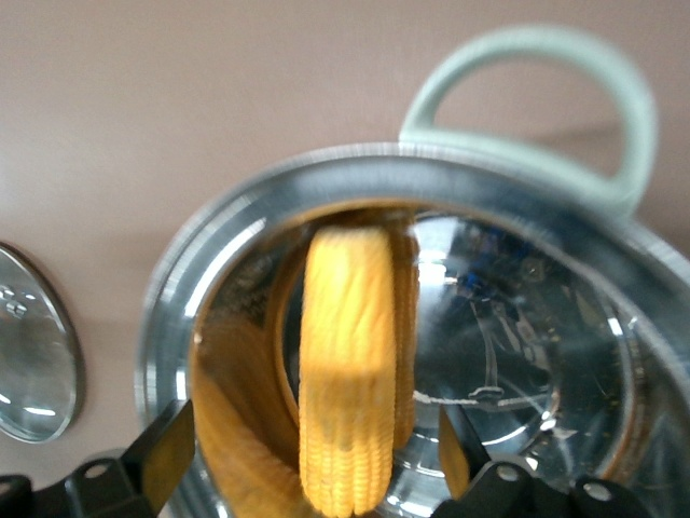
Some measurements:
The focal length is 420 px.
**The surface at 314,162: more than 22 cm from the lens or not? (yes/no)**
no

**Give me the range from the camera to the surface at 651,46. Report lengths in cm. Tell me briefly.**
20.2 cm.

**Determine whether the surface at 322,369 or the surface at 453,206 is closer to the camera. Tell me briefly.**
The surface at 453,206, it seems.

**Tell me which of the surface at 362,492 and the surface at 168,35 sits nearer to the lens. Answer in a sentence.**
The surface at 362,492 is nearer.

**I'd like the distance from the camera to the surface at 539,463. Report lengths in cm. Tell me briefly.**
25.8 cm, roughly.

